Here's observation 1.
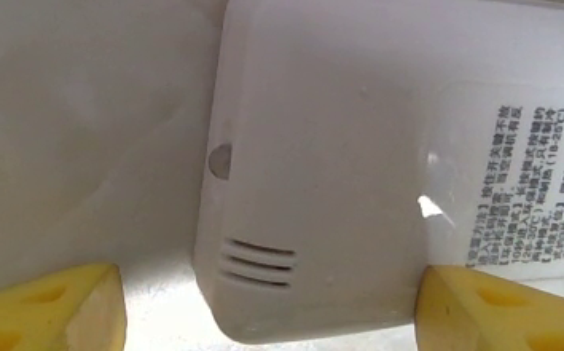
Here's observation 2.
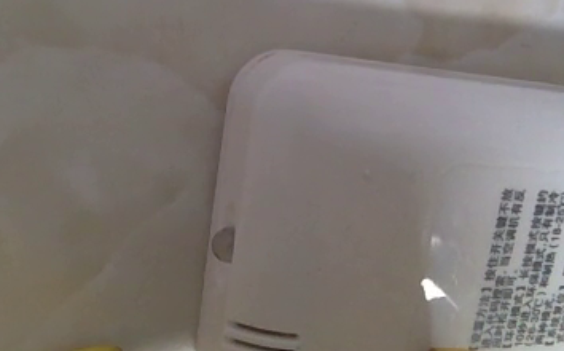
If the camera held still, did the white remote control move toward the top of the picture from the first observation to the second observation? No.
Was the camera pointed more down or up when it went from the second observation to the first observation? Down.
